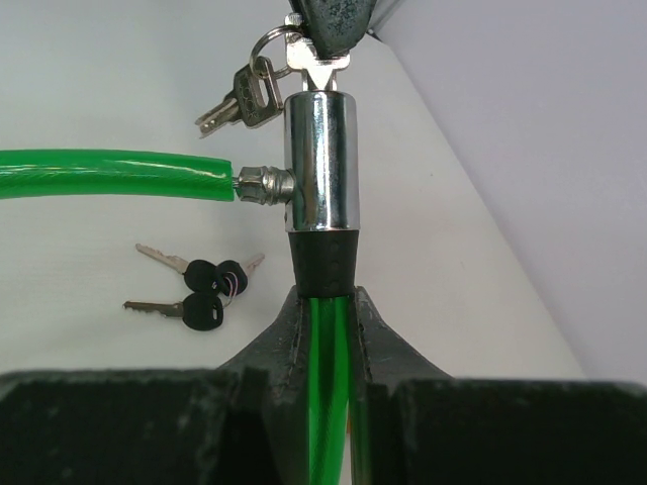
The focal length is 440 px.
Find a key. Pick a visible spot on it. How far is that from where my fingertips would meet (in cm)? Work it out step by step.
Where the fingertips would meet: pixel (330, 295), depth ≈ 14.9 cm
Key: pixel (198, 310), depth ≈ 24.5 cm
Forward = object depth - fingertip depth = 24.5 - 14.9 = 9.6 cm
Right of the fingertips ≈ -7.5 cm
Down from the fingertips ≈ 2.0 cm
Distance = √(forward² + right² + down²) = √(9.6² + (-7.5)² + 2.0²) = 12.3 cm
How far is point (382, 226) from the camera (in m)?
0.437
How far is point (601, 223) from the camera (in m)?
0.568
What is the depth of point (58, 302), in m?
0.205
